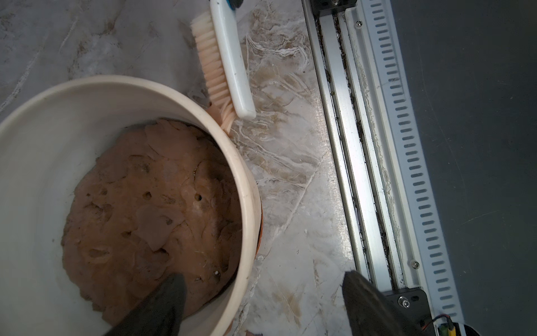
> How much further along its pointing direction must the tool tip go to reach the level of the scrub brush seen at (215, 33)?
11.0cm
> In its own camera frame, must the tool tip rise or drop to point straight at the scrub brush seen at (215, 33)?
Up
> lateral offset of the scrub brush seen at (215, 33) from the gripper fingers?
3.8cm left
